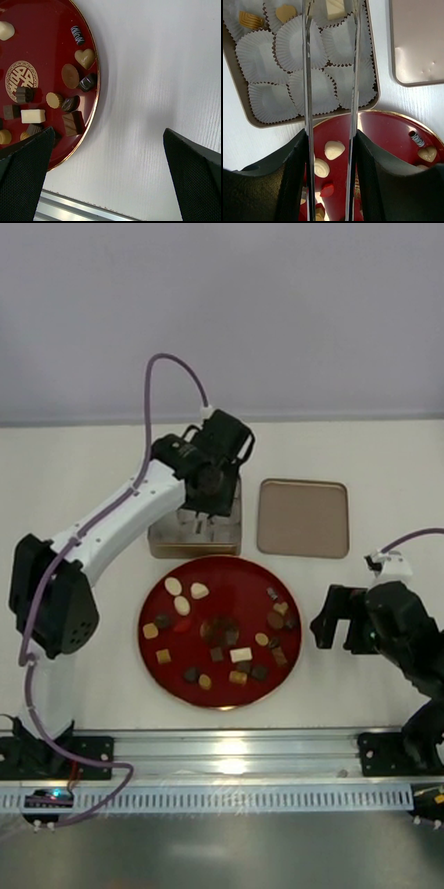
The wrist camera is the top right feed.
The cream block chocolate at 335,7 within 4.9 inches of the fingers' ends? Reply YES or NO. NO
